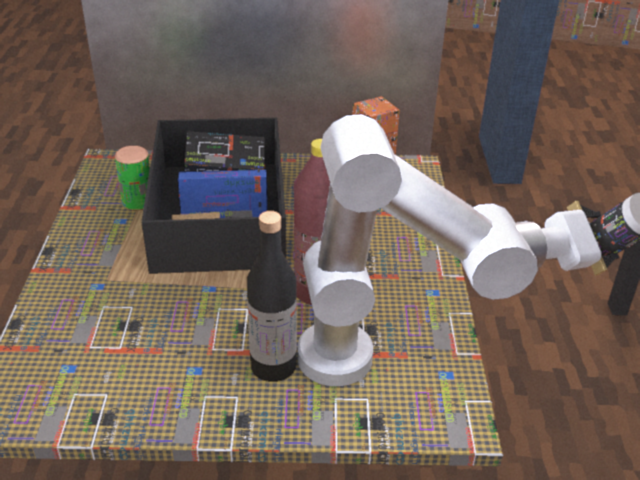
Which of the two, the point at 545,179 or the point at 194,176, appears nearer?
the point at 194,176

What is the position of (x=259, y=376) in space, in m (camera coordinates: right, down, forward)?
(-0.098, 0.221, 1.288)

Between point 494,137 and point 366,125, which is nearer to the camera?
point 366,125

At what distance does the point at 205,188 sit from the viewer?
1586 mm

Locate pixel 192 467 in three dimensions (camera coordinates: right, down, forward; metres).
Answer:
(-0.320, 0.571, 1.991)

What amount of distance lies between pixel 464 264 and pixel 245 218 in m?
0.46

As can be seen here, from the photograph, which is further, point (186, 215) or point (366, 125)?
point (186, 215)

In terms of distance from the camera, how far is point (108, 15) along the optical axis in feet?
6.05

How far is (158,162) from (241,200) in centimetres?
20.7

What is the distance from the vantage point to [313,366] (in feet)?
4.17

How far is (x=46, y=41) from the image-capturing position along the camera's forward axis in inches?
159.23

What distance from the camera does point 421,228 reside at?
1106 mm

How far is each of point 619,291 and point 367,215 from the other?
1559mm

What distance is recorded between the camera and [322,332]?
49.32 inches

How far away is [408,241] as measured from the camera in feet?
5.23

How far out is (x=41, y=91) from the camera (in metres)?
3.60

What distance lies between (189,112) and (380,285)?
78.8 centimetres
